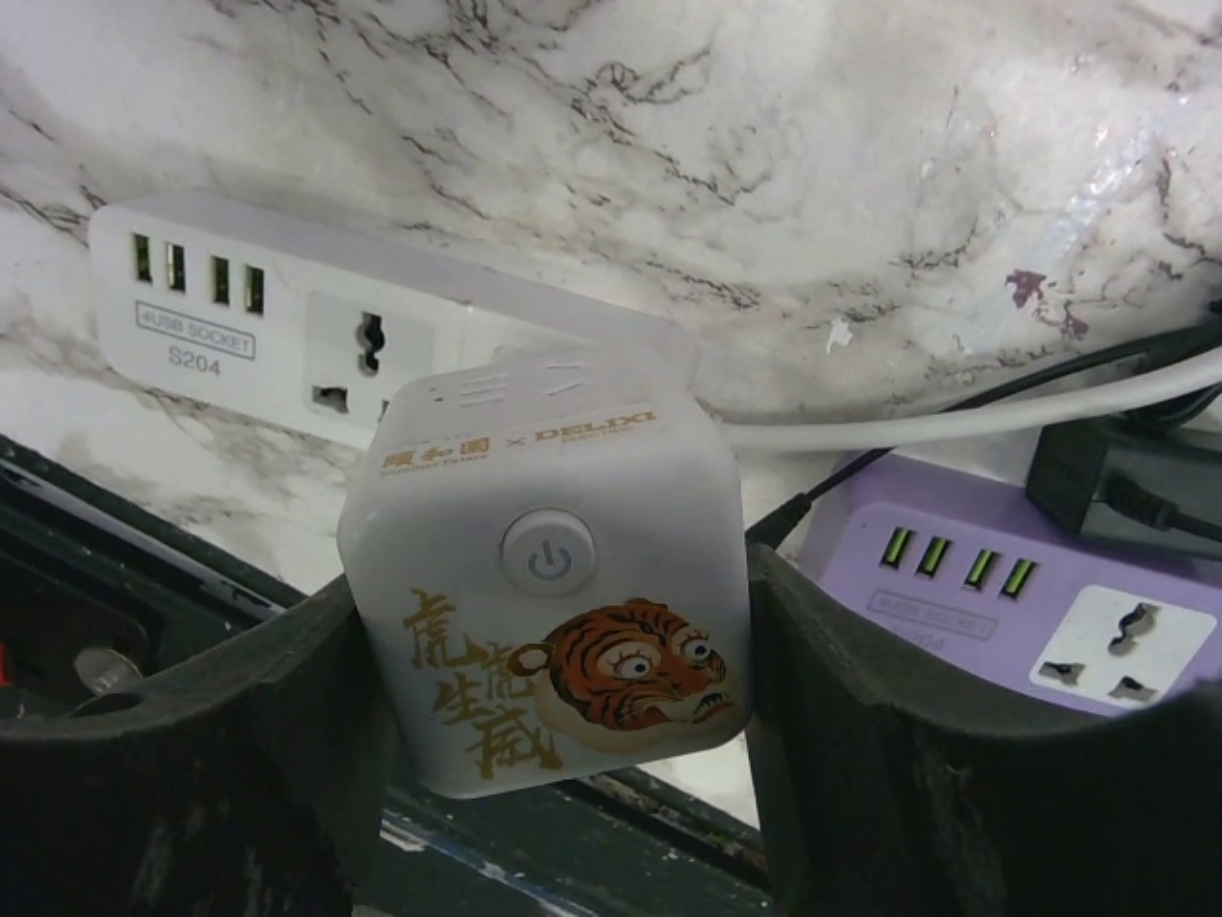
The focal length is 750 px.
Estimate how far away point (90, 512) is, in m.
0.275
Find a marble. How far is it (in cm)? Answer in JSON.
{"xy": [892, 201], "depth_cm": 18.3}
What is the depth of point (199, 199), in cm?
20.5
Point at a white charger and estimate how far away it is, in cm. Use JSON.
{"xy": [545, 554], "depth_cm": 10.2}
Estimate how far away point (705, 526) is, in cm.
10.5
